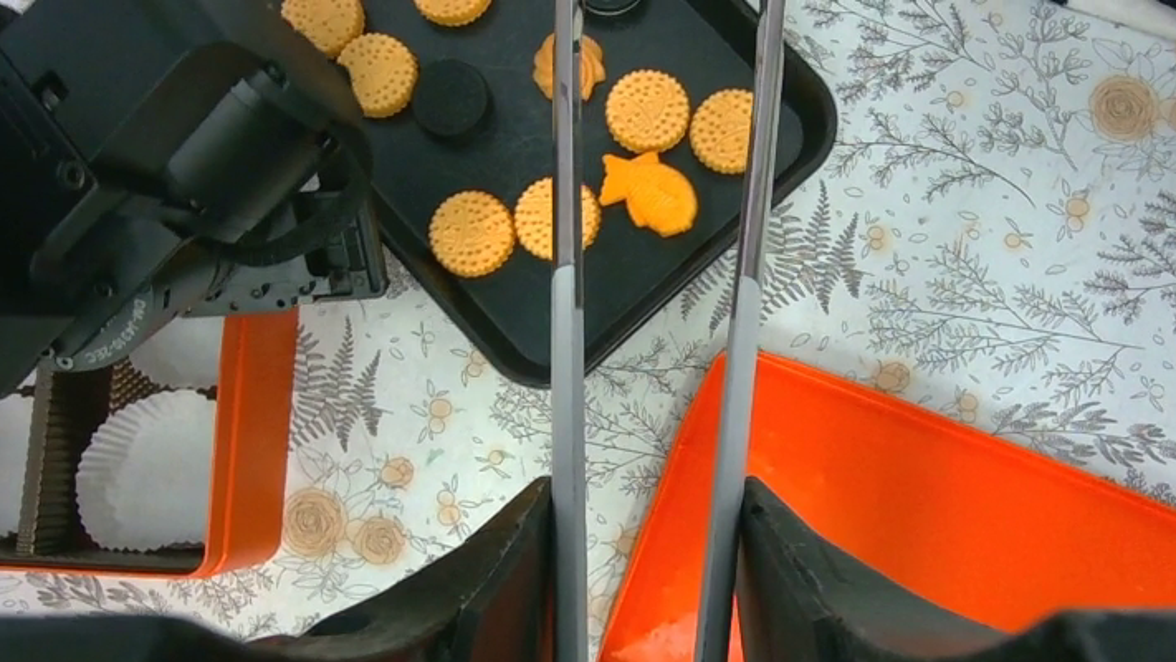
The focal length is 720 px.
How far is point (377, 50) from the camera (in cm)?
41.7
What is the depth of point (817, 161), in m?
0.402
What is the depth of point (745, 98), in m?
0.403
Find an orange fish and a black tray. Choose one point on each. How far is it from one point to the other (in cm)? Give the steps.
Orange fish: at (642, 182), depth ≈ 40.4 cm
Black tray: at (682, 37), depth ≈ 42.0 cm
Offset across the image ≈ 9.5 cm
Depth offset = 42.0 − 40.4 = 1.6 cm
Distance = √(offset across the image² + depth offset²) = √(9.5² + 1.6²) = 9.6 cm
